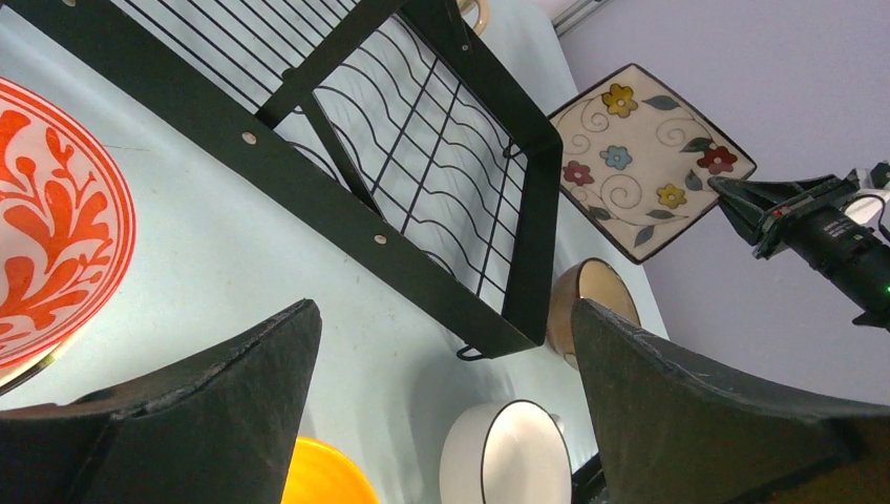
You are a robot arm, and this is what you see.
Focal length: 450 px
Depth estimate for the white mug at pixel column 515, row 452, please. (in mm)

~376 millimeters

